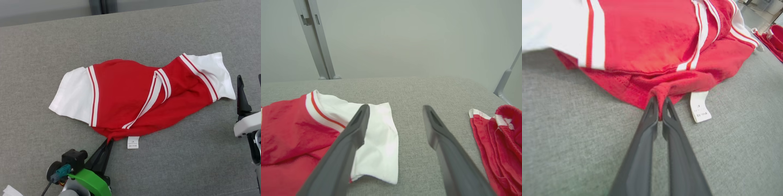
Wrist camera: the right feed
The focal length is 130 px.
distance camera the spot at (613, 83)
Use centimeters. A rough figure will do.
11cm
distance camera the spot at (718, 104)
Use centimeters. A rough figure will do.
15cm
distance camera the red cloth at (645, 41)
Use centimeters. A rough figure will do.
12cm
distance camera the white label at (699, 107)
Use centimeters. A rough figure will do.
13cm
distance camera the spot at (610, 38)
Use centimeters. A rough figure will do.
11cm
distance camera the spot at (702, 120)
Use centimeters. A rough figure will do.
13cm
